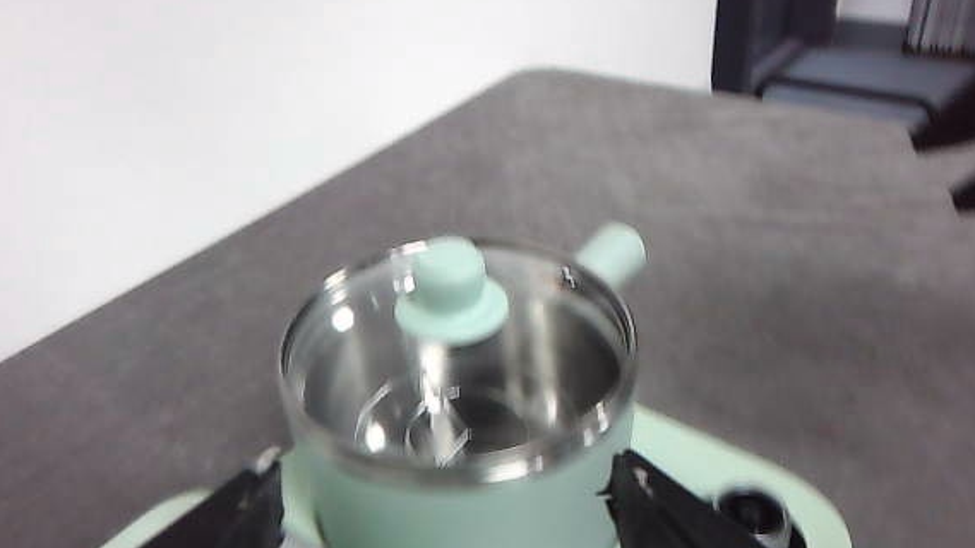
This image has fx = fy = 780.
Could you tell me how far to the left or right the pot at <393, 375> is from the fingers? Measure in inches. 1 in to the left
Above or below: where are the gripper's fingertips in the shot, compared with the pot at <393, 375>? below
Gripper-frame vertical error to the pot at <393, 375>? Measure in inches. 4 in down
